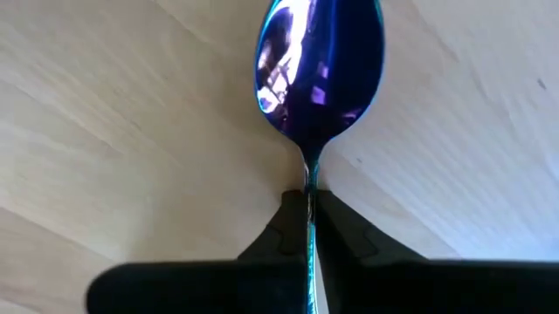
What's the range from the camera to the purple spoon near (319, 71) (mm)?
approximately 82 mm
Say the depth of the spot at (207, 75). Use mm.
approximately 85 mm
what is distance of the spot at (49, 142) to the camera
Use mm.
approximately 90 mm
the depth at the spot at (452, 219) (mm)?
approximately 114 mm
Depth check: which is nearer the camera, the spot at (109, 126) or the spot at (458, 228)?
the spot at (109, 126)
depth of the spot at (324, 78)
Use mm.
approximately 82 mm
